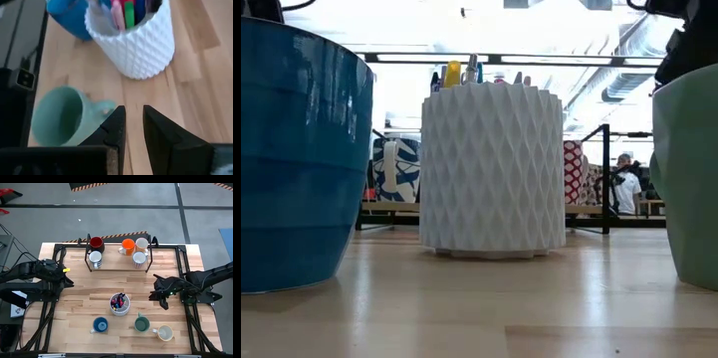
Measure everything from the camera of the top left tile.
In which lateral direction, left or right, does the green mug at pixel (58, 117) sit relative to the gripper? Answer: left
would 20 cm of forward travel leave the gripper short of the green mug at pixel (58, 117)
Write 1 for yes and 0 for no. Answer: 0
